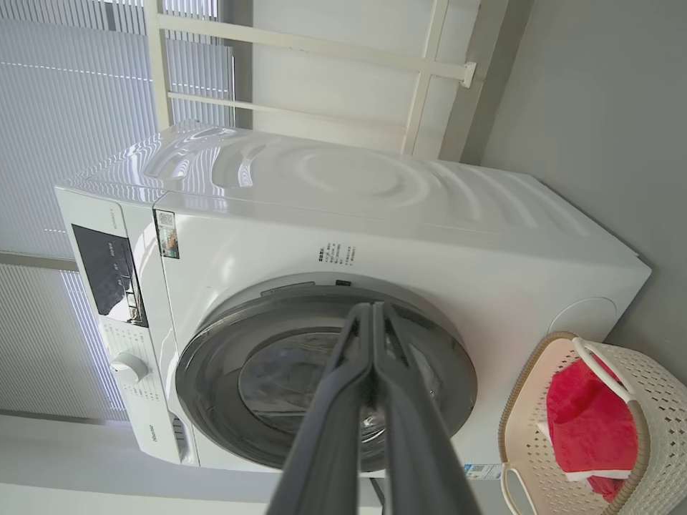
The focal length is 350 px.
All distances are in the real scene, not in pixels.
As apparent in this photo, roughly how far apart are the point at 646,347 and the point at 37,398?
2.592 metres

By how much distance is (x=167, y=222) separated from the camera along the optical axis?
0.426 m

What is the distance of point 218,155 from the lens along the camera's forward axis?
1.927 feet

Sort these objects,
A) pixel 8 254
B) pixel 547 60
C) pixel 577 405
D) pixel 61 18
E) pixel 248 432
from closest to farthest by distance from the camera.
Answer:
1. pixel 577 405
2. pixel 248 432
3. pixel 547 60
4. pixel 61 18
5. pixel 8 254

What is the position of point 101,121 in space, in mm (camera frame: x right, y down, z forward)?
(-811, -453, 1175)

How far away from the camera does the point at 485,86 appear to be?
96.7cm

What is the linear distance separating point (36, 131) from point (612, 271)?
1646mm

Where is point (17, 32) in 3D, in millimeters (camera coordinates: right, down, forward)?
(-990, -683, 1033)

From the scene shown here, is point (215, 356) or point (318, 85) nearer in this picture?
point (215, 356)

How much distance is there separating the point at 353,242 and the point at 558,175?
0.537 metres

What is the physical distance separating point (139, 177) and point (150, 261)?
116 mm

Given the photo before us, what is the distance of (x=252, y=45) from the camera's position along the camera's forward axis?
103.6 centimetres

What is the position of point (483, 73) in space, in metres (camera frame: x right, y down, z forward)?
(0.393, -0.522, 0.970)

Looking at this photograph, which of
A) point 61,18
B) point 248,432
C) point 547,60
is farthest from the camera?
point 61,18

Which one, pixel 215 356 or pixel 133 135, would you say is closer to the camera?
pixel 215 356

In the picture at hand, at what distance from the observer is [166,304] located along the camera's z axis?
0.495 m

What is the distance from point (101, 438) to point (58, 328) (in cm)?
73.1

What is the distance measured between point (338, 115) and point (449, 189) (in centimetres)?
66.7

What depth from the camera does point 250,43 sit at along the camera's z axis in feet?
3.393

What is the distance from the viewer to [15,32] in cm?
103.3

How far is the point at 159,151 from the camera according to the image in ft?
1.860

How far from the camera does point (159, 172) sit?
496 millimetres

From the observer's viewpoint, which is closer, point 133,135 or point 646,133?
point 646,133
